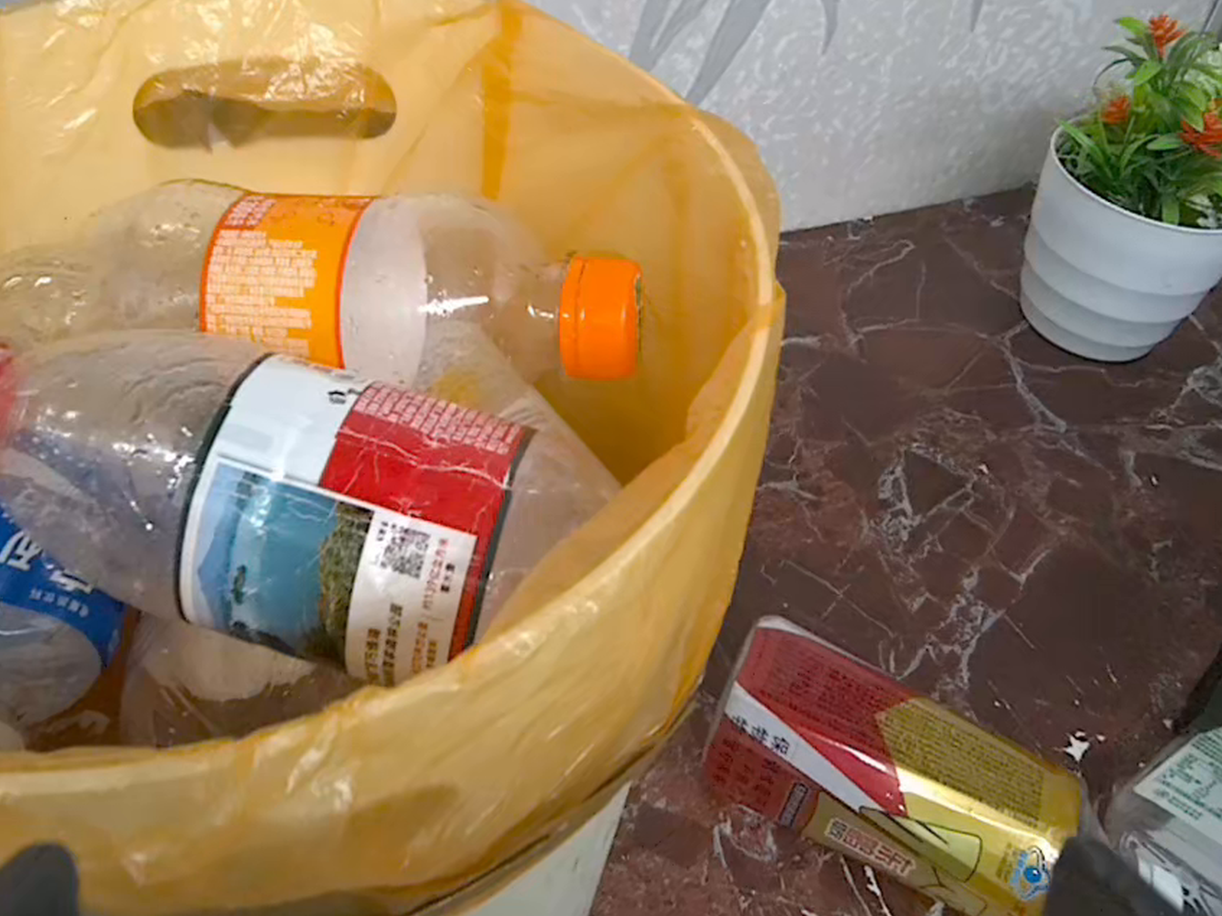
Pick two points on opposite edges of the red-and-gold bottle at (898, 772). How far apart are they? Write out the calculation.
Real span ≈ 6.8 cm
Edge pixels: (857, 860), (933, 702)
Span in the image = √((933 - 857)² + (860 - 702)²) = 175 px
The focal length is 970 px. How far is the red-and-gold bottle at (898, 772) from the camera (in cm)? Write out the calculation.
Distance from the camera = focal length · real span / span in the image = 970 · 6.8 / 175 = 37.7 cm
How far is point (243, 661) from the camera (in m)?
0.25
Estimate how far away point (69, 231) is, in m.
0.33
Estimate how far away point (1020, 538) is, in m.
0.55
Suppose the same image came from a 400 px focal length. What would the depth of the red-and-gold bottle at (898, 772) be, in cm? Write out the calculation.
Distance from the camera = focal length · real span / span in the image = 400 · 6.8 / 175 = 15.5 cm
